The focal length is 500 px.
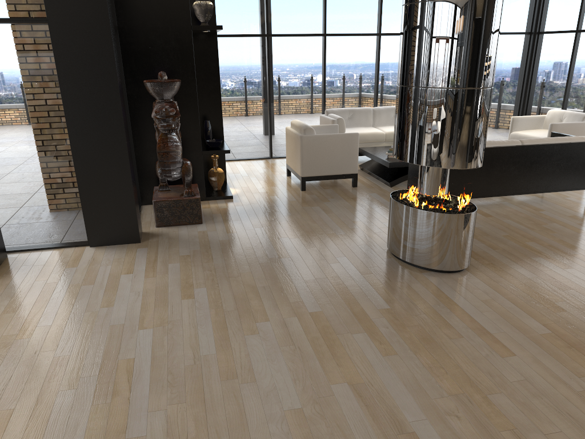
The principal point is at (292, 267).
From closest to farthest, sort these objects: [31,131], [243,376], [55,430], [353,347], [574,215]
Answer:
[55,430], [243,376], [353,347], [31,131], [574,215]

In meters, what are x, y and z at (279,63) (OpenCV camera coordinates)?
(-0.22, -3.48, 8.59)

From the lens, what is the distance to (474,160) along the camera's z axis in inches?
154

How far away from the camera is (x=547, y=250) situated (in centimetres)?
474

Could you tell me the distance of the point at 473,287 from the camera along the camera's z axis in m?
4.03

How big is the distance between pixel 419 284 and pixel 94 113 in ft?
10.6

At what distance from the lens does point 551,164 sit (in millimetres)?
5861

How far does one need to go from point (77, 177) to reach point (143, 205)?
1.66 metres

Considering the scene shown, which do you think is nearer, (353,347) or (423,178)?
(353,347)

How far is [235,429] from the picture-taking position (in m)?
2.54

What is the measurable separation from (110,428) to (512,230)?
174 inches

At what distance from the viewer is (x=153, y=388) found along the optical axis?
2.87 metres

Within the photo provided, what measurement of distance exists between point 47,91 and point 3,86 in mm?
349

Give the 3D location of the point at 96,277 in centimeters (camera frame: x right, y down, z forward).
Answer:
(-168, 8, 432)

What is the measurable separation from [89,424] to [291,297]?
1772 millimetres

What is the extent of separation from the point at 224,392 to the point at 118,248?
2683mm

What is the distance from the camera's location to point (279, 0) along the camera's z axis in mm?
8229

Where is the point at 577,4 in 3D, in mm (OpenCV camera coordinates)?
(4892, -4525, 8663)

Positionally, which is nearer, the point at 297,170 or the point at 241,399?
the point at 241,399

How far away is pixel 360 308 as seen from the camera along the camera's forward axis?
372 centimetres

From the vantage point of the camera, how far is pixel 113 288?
411 centimetres

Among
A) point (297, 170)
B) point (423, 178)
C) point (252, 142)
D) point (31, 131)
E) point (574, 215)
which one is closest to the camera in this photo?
point (423, 178)

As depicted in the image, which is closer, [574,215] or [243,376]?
[243,376]
